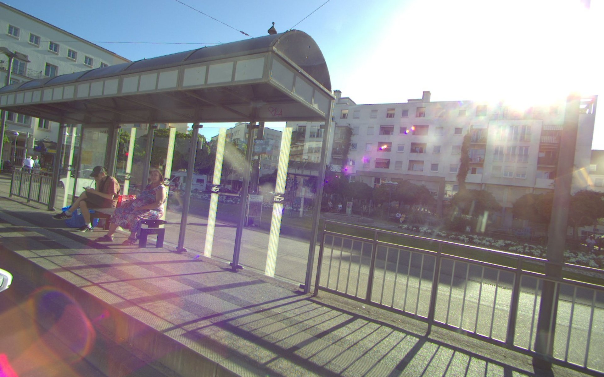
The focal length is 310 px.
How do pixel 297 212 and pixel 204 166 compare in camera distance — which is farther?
pixel 204 166

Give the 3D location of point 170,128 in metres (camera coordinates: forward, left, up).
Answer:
(5.79, 2.47, 1.23)

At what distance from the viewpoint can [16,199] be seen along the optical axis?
9481 millimetres

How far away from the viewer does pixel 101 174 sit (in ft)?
19.4

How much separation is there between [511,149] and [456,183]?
8281 millimetres

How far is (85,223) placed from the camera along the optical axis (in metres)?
6.14

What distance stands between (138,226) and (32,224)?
2.49 metres

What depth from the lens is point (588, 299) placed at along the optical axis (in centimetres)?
709

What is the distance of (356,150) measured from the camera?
55763mm

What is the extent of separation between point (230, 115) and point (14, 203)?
7.61m

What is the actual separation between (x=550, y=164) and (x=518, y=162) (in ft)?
11.9

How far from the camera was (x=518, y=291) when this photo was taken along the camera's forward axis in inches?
293

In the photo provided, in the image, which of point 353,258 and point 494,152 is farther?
point 494,152

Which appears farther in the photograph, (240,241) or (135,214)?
(240,241)

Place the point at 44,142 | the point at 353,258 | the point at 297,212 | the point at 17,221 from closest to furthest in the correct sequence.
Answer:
the point at 17,221 → the point at 353,258 → the point at 297,212 → the point at 44,142

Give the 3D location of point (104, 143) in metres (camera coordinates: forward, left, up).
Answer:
(6.81, 4.35, 1.14)

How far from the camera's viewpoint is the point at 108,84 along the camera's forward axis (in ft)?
14.6

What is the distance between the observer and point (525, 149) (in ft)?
140

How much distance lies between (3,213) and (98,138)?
239 centimetres

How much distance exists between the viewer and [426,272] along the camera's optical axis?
803 centimetres

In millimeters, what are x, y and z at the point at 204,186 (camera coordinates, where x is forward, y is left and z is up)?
(45563, 14590, 1474)

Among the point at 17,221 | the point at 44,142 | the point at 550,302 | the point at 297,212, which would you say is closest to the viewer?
the point at 17,221

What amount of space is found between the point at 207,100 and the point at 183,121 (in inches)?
74.2
